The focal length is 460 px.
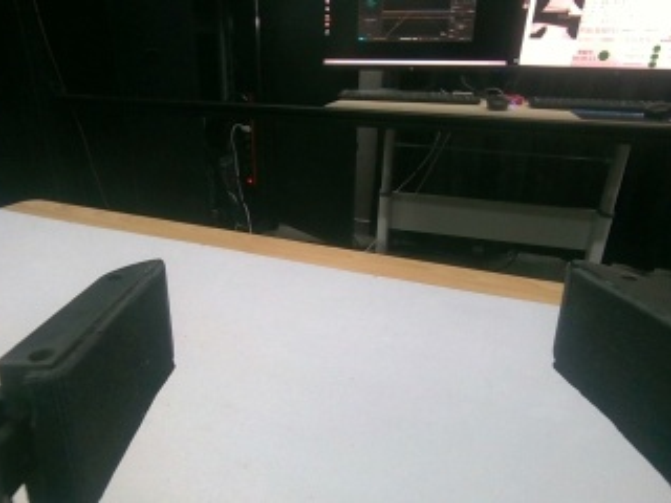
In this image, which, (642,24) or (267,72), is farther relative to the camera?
(267,72)

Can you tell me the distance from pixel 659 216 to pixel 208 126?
2.017m

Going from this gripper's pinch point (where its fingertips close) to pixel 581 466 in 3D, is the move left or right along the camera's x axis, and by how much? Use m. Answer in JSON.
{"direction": "right", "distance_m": 0.130}

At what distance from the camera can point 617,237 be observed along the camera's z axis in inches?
86.71

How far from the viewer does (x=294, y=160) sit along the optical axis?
2241 mm

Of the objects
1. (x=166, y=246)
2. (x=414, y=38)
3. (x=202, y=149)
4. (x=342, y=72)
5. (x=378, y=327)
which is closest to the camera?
(x=378, y=327)

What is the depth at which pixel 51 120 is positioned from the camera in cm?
139.9

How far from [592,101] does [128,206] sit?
1.590 meters

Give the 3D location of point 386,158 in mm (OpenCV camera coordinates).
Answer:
(194, -359, 1766)

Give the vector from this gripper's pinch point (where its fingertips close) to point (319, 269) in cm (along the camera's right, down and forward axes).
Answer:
(-2.0, 1.2, 36.0)

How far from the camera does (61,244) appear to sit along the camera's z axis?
1.660ft

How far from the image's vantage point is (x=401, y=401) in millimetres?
292

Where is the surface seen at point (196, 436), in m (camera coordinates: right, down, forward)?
(-0.079, 0.105, 0.254)

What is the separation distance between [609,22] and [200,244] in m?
1.493

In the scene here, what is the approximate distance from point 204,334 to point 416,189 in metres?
2.094

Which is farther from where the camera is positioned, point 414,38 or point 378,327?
point 414,38

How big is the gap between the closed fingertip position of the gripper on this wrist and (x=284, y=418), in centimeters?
18.9

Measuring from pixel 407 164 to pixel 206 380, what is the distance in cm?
213.6

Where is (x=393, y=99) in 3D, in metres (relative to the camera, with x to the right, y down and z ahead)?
(0.186, -0.498, 1.503)

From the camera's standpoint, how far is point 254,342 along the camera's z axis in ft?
1.130

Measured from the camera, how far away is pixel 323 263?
52.1 centimetres

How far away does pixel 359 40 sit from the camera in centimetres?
161.7

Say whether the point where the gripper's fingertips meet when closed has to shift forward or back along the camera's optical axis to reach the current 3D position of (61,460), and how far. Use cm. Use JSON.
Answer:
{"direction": "back", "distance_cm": 5.5}

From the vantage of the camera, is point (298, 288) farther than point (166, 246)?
No

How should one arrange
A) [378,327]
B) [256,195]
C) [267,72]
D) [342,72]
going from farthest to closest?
1. [256,195]
2. [267,72]
3. [342,72]
4. [378,327]

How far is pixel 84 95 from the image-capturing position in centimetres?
131.2

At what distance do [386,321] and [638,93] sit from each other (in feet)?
6.341
